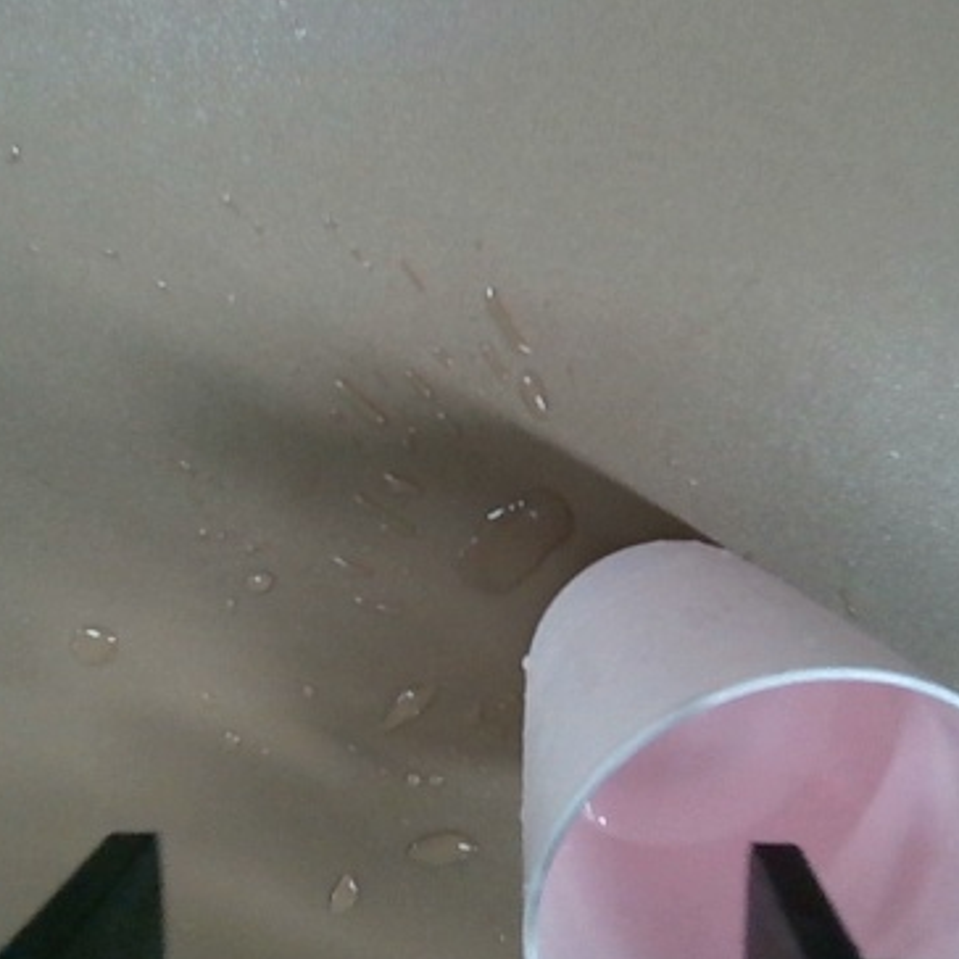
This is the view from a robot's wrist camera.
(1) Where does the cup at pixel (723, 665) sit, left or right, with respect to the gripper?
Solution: right
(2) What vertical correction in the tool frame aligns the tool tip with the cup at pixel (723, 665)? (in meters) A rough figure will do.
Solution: 0.04 m up
